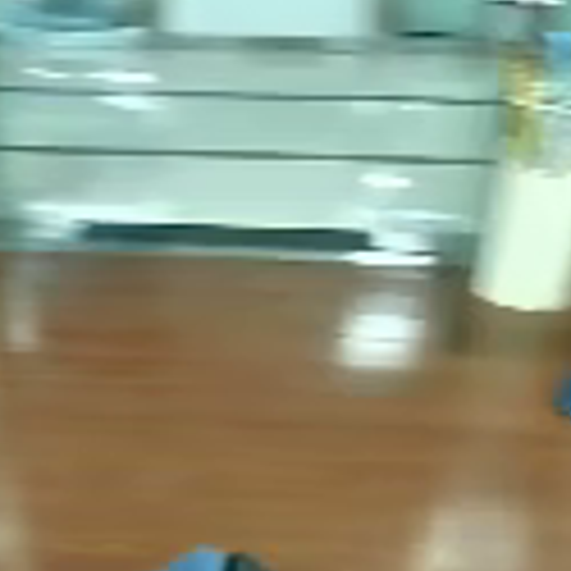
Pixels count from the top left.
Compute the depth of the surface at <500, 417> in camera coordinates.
It's roughly 1195 mm from the lens.
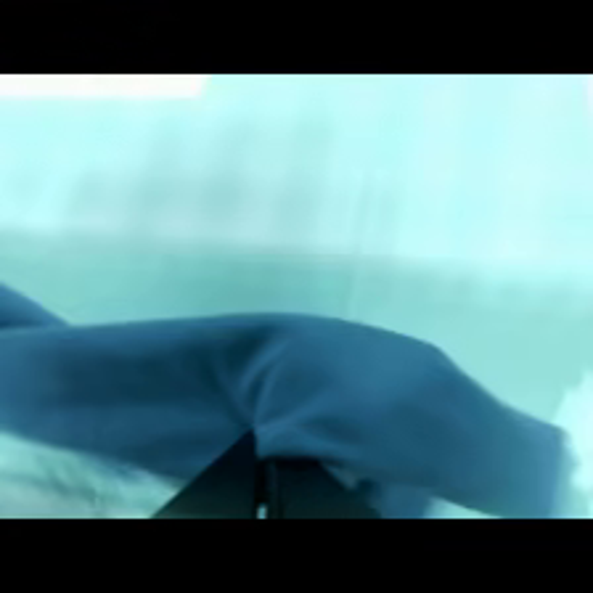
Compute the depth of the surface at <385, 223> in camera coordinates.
It's roughly 549 mm from the lens.
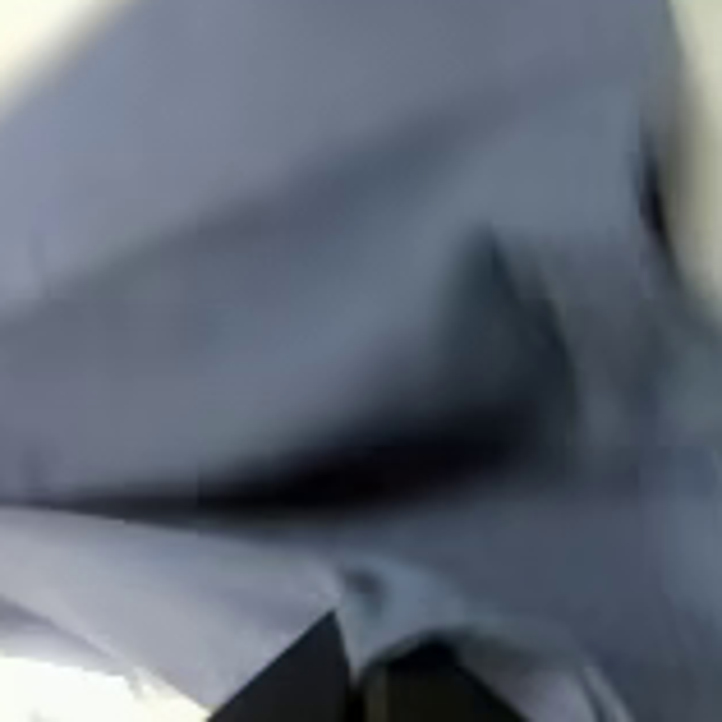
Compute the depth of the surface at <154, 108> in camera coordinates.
It's roughly 297 mm from the lens.
